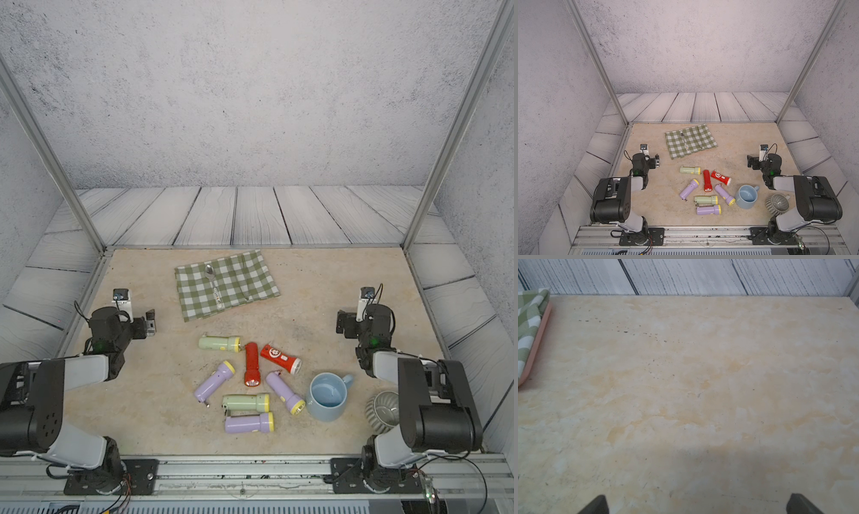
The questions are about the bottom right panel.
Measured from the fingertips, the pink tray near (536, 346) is 28.9 centimeters away.
